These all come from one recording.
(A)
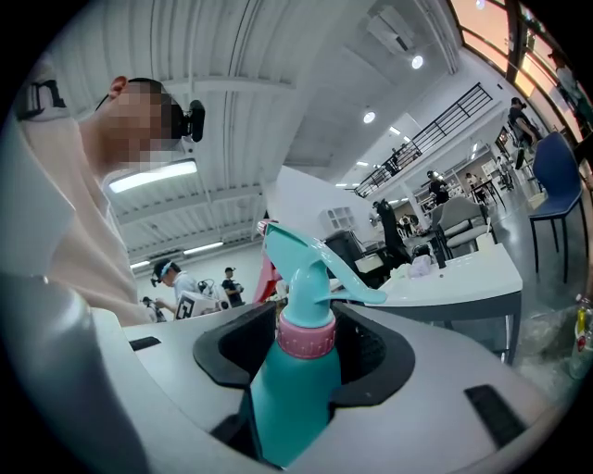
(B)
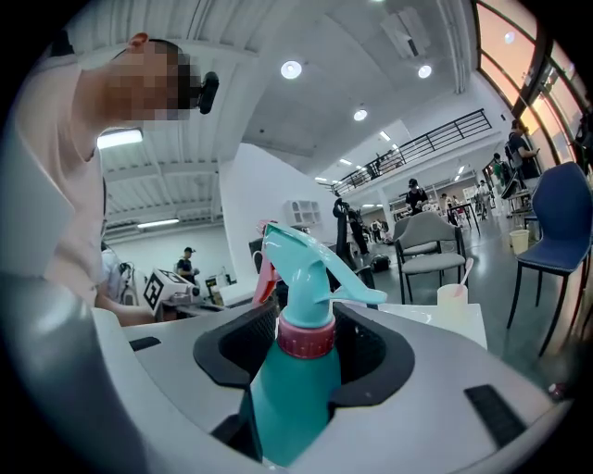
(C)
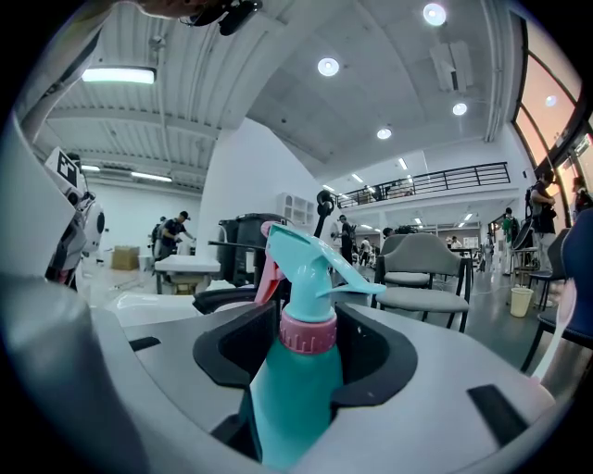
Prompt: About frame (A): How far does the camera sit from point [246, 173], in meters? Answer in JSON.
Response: {"result_m": 2.3}

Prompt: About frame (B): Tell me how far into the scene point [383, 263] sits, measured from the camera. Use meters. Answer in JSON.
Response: {"result_m": 2.1}

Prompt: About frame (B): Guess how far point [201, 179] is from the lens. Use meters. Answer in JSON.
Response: {"result_m": 2.4}

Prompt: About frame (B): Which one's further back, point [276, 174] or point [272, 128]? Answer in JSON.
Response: {"result": "point [272, 128]"}

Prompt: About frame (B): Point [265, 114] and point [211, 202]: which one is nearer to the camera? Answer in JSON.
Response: {"result": "point [211, 202]"}

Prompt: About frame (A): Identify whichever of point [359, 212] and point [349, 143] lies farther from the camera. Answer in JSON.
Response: {"result": "point [349, 143]"}

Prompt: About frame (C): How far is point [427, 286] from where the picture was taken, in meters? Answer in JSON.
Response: {"result_m": 0.9}

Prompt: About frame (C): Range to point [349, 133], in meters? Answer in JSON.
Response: {"result_m": 4.9}

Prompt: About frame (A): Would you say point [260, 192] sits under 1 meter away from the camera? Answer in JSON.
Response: {"result": false}

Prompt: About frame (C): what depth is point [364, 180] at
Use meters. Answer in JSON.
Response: {"result_m": 7.4}

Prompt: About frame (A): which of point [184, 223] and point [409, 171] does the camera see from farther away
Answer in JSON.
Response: {"result": "point [409, 171]"}

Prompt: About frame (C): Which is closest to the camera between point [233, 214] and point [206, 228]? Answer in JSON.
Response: {"result": "point [206, 228]"}

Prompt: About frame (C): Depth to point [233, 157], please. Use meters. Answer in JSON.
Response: {"result_m": 1.7}

